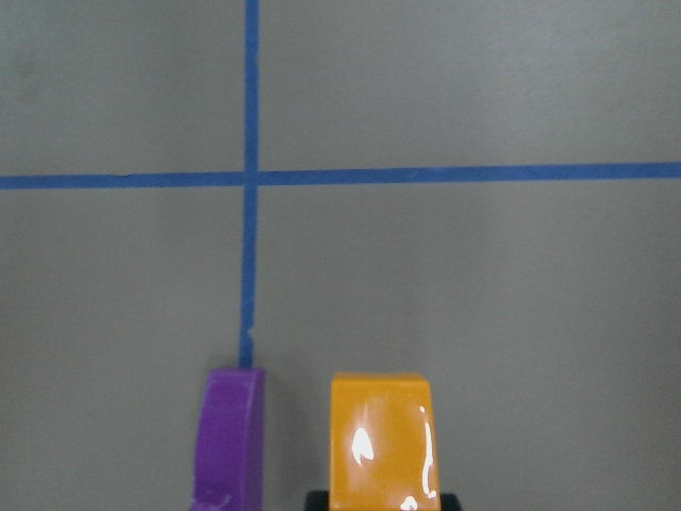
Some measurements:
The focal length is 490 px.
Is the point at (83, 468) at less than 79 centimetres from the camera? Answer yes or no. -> yes
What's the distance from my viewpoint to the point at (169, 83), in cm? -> approximately 35.2 centimetres
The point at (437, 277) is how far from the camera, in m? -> approximately 0.312 metres
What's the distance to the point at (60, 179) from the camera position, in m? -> approximately 0.359 metres
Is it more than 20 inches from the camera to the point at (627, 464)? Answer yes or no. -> no
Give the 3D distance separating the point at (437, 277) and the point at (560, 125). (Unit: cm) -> approximately 12.2 centimetres
